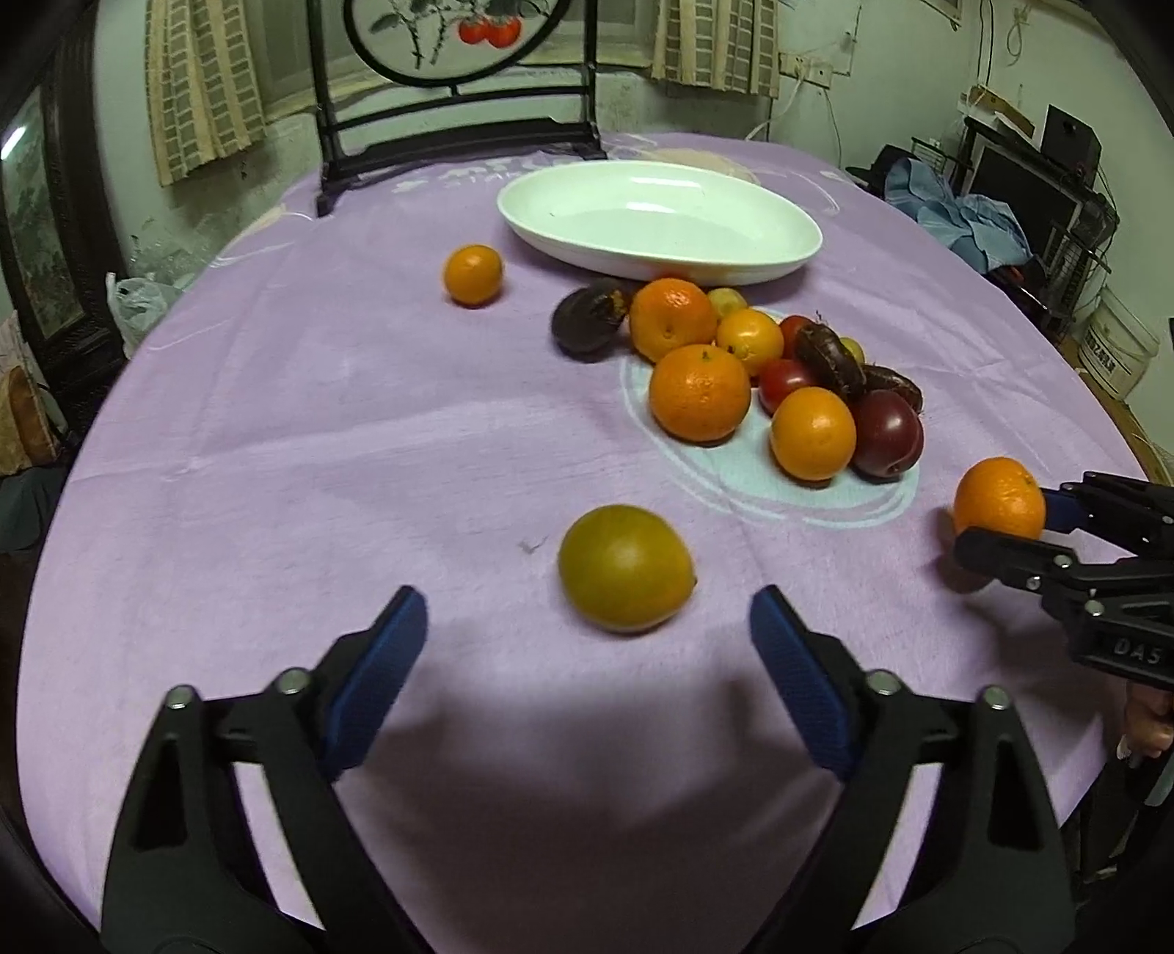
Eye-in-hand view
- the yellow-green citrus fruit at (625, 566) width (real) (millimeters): 40
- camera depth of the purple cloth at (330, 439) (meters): 0.18
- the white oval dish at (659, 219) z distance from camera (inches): 13
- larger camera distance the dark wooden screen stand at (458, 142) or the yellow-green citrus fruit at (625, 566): dark wooden screen stand
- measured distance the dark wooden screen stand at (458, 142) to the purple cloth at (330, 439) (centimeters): 48
